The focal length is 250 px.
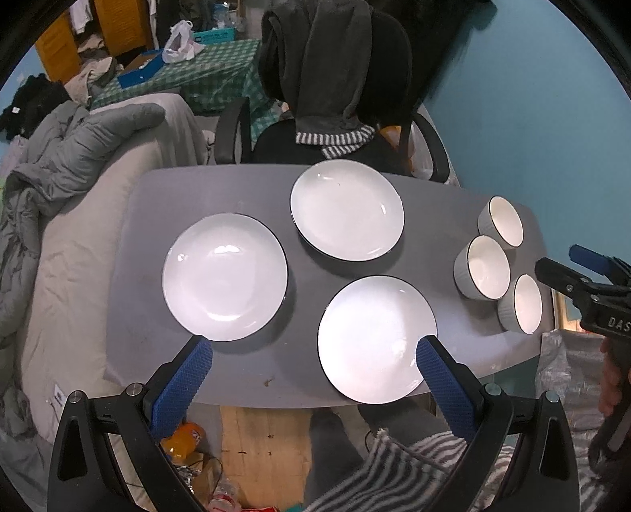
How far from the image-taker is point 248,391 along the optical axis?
293 mm

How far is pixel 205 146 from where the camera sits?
113.8 cm

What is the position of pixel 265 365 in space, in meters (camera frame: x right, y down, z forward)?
(-0.067, 0.148, 0.308)

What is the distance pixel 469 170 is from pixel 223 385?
3.258 ft

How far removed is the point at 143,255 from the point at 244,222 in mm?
183

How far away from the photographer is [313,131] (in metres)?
0.719

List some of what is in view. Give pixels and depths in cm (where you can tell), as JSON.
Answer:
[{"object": "bottle", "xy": [182, 436], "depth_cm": 64.6}, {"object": "black office chair", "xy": [391, 61], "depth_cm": 54.1}, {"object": "blue wall", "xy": [536, 115]}, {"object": "grey table", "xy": [242, 187], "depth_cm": 38.9}, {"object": "grey jacket", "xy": [74, 155]}]

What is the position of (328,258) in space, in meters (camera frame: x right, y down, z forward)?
(0.020, 0.003, 0.366)

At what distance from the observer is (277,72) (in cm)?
57.0

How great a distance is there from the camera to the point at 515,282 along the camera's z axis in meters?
0.336

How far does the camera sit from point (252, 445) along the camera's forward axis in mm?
804

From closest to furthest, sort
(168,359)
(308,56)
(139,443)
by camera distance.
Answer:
1. (139,443)
2. (168,359)
3. (308,56)

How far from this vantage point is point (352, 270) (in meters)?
0.366

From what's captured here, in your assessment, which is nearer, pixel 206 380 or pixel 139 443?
pixel 139 443

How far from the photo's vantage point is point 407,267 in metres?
0.379

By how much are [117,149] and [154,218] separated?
2.162ft

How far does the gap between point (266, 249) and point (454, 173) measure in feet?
2.920

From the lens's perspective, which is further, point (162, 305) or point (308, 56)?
point (308, 56)
